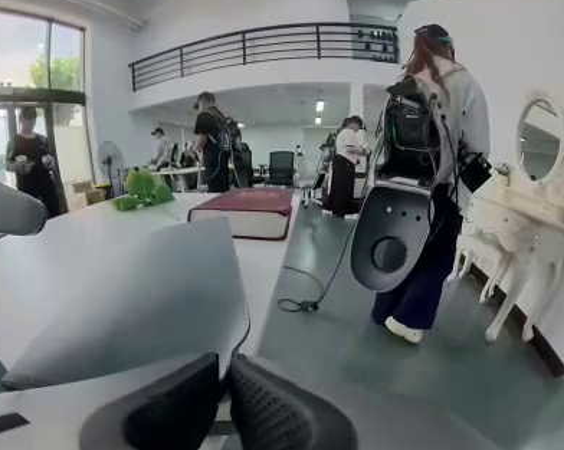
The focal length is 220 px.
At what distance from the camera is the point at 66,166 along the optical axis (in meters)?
2.99

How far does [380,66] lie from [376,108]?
0.86 metres

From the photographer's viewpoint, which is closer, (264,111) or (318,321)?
(318,321)

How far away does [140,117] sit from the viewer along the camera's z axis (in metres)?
4.49

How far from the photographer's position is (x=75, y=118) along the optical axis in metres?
3.02

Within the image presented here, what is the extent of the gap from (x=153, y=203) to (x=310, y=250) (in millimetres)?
1898

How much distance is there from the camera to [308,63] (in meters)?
3.84

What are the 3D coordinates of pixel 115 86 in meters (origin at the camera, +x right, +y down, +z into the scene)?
(-3.559, -3.334, 3.644)

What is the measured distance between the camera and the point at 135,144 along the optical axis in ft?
14.63

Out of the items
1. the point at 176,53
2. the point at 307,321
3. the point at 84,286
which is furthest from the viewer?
the point at 176,53

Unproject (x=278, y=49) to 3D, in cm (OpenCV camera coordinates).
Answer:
(9.8, -350.5, 383.4)

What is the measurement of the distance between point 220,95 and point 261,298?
5250 millimetres

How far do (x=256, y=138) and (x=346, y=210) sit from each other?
127.80 inches

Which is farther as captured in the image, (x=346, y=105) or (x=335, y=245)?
(x=346, y=105)

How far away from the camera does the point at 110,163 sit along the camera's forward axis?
354.4 cm

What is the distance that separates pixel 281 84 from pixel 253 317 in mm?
4785

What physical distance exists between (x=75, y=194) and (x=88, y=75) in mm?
2651

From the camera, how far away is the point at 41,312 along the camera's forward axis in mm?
120

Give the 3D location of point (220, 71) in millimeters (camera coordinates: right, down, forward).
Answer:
(-1116, -3276, 4001)

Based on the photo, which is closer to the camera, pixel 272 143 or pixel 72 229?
pixel 72 229

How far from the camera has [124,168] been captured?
396.0 centimetres

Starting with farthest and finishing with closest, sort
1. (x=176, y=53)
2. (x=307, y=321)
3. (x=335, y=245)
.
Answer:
(x=176, y=53) > (x=335, y=245) > (x=307, y=321)

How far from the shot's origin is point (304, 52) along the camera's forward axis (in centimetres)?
381.8
